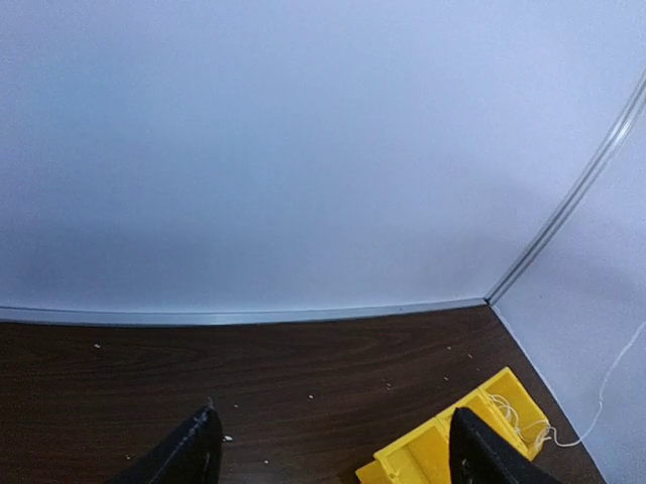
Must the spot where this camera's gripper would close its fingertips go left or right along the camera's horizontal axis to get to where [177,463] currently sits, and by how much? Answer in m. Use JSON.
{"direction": "left", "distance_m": 0.037}

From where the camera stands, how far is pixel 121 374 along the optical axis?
36.3cm

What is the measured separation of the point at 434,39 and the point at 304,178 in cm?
23.5

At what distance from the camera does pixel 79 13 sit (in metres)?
0.186

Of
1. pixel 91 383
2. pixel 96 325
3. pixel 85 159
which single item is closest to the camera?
pixel 85 159

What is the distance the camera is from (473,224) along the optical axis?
0.621 m

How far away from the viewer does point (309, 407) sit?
44.7 cm

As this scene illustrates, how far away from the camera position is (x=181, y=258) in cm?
41.8

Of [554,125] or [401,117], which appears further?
[554,125]

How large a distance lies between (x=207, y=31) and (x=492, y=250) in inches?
27.66

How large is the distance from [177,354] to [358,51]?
1.456ft

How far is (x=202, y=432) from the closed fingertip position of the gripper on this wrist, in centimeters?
3.9

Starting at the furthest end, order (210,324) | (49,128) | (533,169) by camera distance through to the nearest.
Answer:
(533,169) > (210,324) > (49,128)

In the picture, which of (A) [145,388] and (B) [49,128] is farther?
(A) [145,388]

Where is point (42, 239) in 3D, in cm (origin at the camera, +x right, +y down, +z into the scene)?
(-35.1, -1.6, 30.9)

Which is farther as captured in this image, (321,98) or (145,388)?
(145,388)

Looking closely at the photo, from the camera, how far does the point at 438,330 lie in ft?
2.279

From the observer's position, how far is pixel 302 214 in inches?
17.62

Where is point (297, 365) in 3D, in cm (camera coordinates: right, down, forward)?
(-5.3, 17.2, 49.6)

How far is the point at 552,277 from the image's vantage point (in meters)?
0.760

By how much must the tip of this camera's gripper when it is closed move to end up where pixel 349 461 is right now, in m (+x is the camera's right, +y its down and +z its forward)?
(0.023, 0.230, 0.308)

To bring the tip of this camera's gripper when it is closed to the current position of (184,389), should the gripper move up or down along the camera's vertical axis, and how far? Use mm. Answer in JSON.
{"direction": "down", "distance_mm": 127}

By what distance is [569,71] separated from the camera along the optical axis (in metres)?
0.429

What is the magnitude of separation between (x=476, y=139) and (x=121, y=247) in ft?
1.713

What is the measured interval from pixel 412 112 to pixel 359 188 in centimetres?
12.4

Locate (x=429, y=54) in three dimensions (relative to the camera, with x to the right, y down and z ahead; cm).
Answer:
(11.6, -23.4, 34.5)

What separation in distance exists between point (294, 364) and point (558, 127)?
0.639 metres
